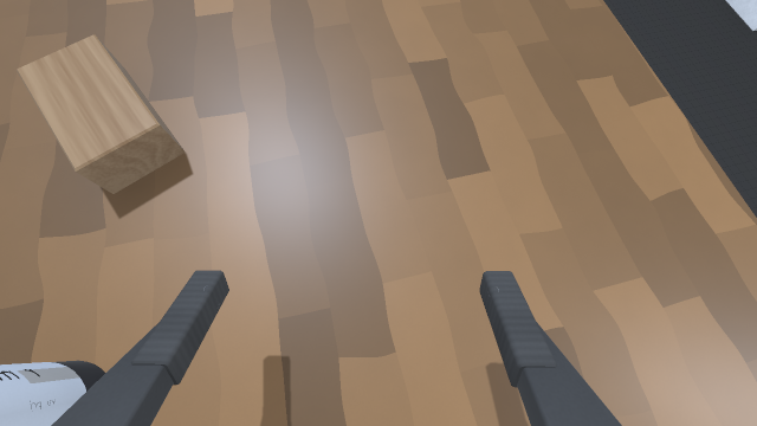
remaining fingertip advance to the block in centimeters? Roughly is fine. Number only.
8
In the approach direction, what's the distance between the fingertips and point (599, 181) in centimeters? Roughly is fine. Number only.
9
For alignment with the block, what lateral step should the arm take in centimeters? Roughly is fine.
left by 13
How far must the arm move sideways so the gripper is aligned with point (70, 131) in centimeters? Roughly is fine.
left by 14
